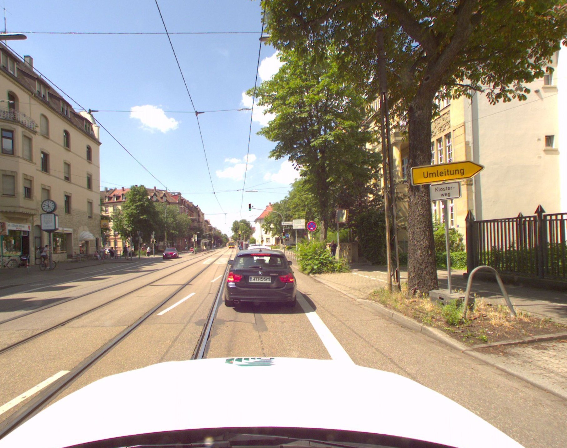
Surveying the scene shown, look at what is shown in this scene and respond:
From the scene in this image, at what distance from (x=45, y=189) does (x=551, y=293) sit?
34319 millimetres

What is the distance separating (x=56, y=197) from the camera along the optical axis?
1093 inches

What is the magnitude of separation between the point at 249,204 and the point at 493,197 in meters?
23.6

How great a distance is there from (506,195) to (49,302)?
24.2m

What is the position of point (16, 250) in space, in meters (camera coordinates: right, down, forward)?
(-22.10, 2.08, 22.24)

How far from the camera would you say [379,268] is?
55.0ft

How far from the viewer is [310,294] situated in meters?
9.48

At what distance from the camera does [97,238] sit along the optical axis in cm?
3623

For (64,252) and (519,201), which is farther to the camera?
(64,252)

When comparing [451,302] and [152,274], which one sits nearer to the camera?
[451,302]

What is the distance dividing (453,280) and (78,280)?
17171mm

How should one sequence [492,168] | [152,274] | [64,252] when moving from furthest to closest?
[64,252]
[492,168]
[152,274]

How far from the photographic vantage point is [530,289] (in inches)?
353

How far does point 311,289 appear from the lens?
34.6 ft

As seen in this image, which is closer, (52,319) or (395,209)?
(52,319)

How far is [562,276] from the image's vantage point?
29.1 feet

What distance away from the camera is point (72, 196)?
30.8 metres

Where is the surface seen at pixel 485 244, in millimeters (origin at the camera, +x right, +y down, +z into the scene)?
(6668, 729, 11186)

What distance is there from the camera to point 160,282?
40.5 ft

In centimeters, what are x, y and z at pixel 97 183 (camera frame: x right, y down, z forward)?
(-2445, -522, 3708)

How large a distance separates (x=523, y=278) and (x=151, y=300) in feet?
35.3

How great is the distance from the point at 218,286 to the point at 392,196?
6.47m

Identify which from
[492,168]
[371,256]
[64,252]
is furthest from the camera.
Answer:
[64,252]
